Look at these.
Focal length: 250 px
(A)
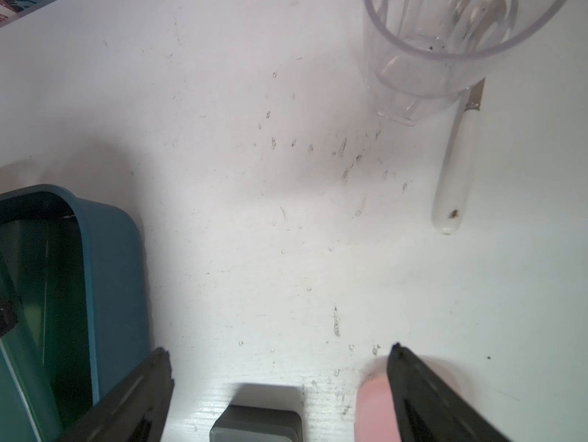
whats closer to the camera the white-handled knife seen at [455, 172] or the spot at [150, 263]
the white-handled knife seen at [455, 172]
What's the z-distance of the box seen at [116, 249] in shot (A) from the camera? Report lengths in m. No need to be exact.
0.20 meters
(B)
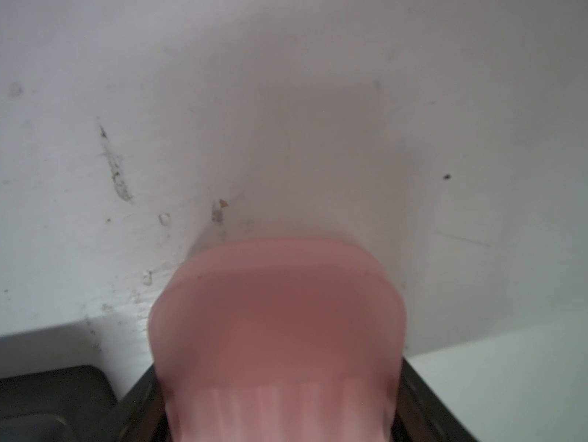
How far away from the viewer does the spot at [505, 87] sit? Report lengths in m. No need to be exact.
0.07 meters
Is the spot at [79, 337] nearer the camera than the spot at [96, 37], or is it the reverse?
the spot at [96, 37]
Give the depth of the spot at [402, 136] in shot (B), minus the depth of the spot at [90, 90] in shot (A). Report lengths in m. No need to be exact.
-0.18 meters
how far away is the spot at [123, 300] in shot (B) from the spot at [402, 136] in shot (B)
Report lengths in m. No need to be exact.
0.10 meters
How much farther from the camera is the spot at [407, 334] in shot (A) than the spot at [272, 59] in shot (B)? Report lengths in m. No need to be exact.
0.12 meters
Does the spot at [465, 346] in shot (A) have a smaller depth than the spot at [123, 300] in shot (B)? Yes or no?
no
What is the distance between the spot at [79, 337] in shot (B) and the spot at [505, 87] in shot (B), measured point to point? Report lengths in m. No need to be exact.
0.16 meters
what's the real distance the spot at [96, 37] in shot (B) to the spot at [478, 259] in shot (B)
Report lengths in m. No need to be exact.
0.13 meters
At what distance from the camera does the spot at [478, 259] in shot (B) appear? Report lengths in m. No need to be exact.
0.09 meters
